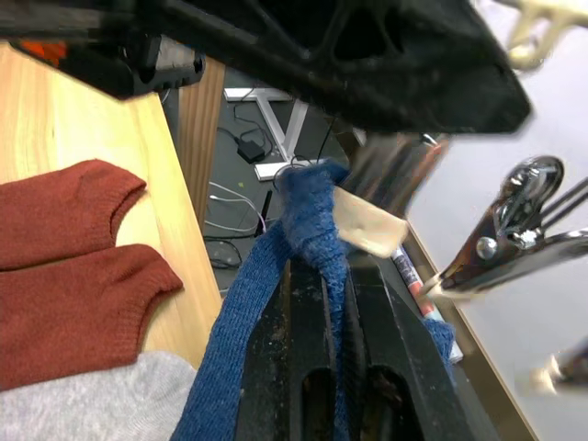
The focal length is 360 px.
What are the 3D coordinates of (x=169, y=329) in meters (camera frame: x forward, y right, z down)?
(0.255, -0.090, 0.079)

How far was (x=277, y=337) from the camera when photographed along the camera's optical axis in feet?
0.217

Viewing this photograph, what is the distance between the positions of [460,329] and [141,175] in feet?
3.112

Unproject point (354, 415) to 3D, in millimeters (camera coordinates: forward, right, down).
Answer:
(65, 11, 36)

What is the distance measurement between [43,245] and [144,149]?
0.133 metres

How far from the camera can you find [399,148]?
0.085m

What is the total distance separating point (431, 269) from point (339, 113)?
108.7 cm

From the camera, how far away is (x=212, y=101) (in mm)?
435

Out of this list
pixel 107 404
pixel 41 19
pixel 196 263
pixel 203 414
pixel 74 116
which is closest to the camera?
pixel 41 19

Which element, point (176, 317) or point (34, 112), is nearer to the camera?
point (176, 317)

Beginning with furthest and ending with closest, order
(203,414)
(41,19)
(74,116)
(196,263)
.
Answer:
1. (74,116)
2. (196,263)
3. (203,414)
4. (41,19)

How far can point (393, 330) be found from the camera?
6.5 cm

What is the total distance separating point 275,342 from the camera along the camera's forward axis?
0.065m

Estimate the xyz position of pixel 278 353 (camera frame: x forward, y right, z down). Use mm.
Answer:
(63, -3, 24)

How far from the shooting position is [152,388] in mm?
226

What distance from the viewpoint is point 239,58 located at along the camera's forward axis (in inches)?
2.39

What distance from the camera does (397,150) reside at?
0.280 ft

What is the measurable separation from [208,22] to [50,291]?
254 millimetres

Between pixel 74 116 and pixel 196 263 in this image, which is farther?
pixel 74 116

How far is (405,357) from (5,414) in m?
0.247

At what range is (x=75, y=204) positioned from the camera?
286 millimetres

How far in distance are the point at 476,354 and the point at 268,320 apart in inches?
41.40

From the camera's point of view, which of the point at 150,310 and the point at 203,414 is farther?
the point at 150,310
